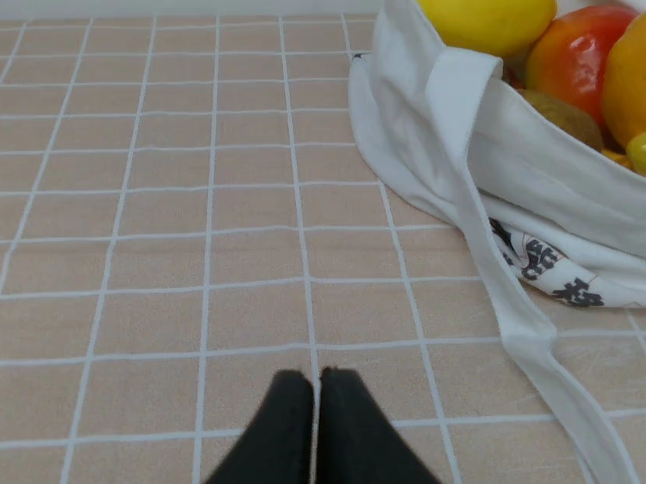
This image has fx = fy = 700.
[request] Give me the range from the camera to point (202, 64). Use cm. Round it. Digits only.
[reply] 48
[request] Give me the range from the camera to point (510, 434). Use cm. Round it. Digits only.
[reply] 27
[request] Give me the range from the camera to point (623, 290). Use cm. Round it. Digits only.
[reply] 30
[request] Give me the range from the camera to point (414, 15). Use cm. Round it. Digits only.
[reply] 31
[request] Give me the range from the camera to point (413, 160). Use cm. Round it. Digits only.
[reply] 36
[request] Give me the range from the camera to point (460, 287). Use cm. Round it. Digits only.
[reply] 33
